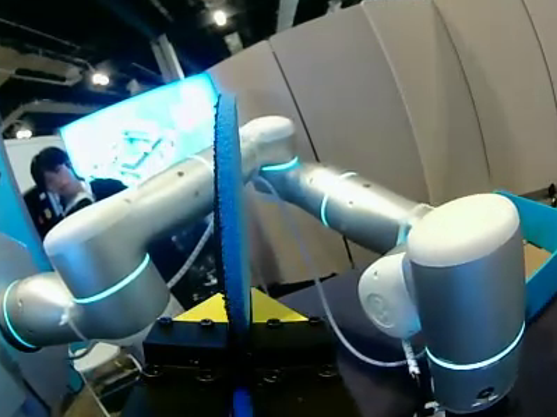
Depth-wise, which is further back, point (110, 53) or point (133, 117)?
point (110, 53)
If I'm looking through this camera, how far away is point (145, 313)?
0.32 metres
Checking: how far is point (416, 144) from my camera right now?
1.76 metres
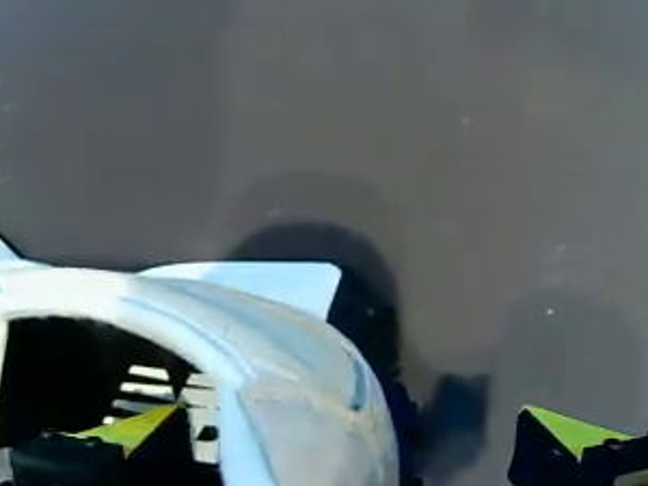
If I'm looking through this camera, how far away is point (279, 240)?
0.17 metres
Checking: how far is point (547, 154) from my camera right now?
0.17 metres
